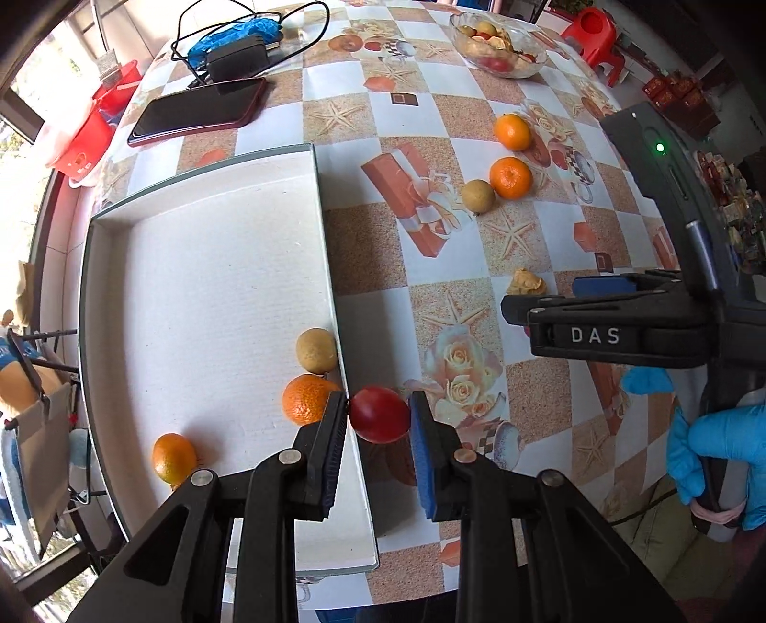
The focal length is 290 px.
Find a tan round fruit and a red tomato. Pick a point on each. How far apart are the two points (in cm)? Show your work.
Tan round fruit: at (315, 347), depth ≈ 16.9 cm
Red tomato: at (378, 416), depth ≈ 10.6 cm
Offset in the image plane ≈ 4.2 cm
Depth offset = 16.9 - 10.6 = 6.3 cm
Distance = √(offset in the image plane² + depth offset²) = √(4.2² + 6.3²) = 7.6 cm
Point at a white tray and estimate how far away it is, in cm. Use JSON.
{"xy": [206, 273], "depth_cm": 18.7}
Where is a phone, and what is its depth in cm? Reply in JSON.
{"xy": [221, 104], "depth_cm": 19.9}
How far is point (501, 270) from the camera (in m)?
0.21
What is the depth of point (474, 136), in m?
0.22
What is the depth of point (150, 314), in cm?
18.0
